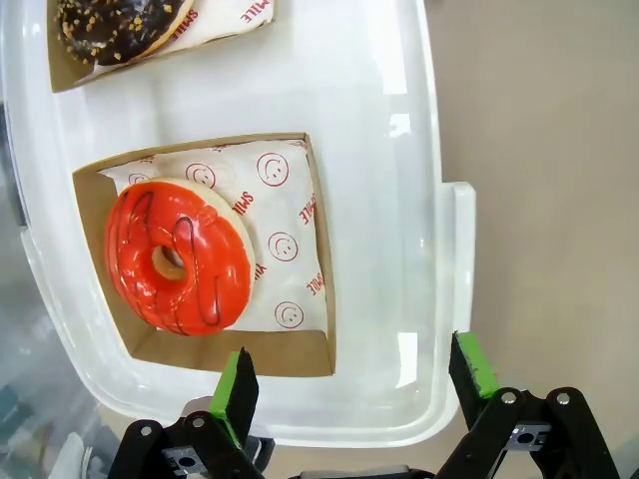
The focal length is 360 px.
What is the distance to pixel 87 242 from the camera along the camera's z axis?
0.188 meters

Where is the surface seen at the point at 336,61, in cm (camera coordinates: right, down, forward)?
(0.9, -8.9, 16.1)

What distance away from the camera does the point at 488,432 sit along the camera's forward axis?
0.251 feet

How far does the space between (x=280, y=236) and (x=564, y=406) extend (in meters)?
0.158

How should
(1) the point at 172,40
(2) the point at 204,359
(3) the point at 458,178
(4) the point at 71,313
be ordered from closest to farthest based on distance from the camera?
(1) the point at 172,40 < (3) the point at 458,178 < (2) the point at 204,359 < (4) the point at 71,313

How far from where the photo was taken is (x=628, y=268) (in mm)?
179

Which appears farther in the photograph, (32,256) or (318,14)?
(32,256)

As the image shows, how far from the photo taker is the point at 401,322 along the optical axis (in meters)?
0.203

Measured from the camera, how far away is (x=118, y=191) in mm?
200

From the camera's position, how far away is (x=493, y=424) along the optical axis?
0.079m

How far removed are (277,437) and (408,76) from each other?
242 mm

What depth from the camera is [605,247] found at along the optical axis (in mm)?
177

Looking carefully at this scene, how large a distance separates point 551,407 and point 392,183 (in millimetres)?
127

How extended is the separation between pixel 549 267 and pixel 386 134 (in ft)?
0.420

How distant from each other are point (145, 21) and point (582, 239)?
27.0 cm

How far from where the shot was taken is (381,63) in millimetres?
157

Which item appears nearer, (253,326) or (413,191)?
(413,191)

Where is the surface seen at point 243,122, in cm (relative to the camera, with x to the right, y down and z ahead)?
(-4.0, -6.4, 17.9)

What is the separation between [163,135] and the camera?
0.189 metres

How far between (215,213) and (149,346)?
0.118 meters

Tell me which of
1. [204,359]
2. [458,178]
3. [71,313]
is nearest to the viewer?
[458,178]

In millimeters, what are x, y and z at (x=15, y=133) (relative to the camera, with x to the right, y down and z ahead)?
(-232, -85, 196)

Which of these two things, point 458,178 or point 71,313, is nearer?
point 458,178
